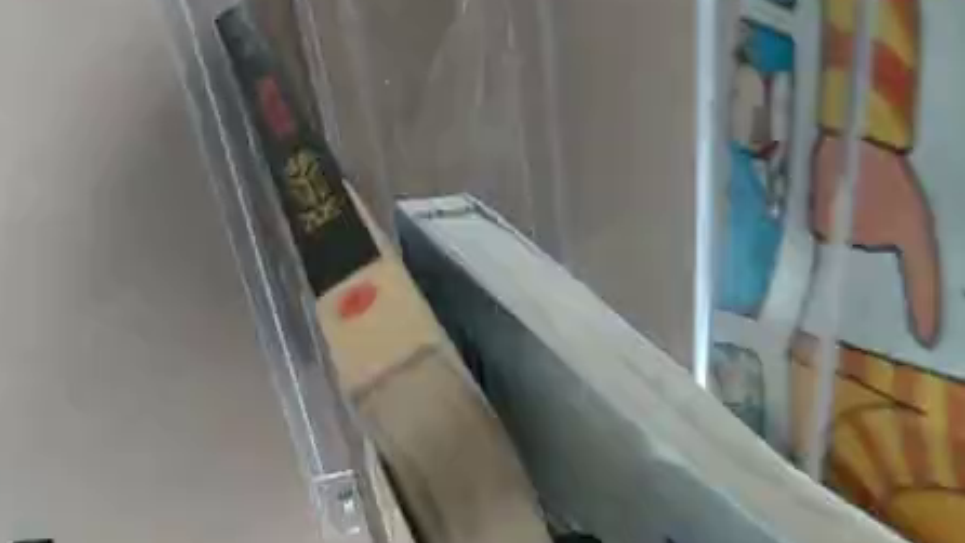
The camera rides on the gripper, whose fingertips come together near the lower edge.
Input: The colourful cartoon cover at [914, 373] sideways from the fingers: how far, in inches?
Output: Approximately 3.0 inches right.
